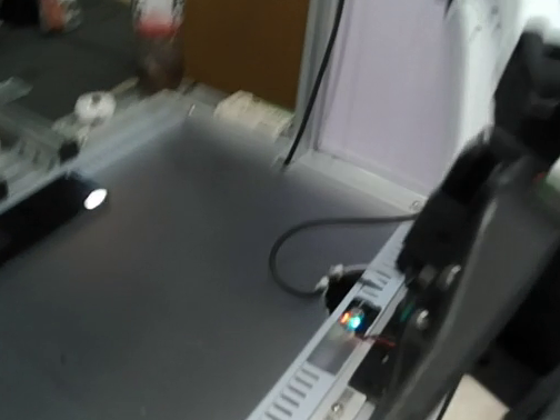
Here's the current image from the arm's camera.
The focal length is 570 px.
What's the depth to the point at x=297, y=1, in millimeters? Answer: The point at x=297, y=1 sits about 1269 mm away.
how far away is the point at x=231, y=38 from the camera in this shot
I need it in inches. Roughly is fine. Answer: It's 57 in away.
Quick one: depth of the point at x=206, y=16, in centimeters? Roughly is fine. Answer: The camera is 146 cm from the point at x=206, y=16.
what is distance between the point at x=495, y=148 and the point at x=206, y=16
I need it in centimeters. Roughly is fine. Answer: approx 141 cm
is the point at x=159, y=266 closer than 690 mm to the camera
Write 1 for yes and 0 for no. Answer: 1
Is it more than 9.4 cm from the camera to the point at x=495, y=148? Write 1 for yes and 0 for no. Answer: 1
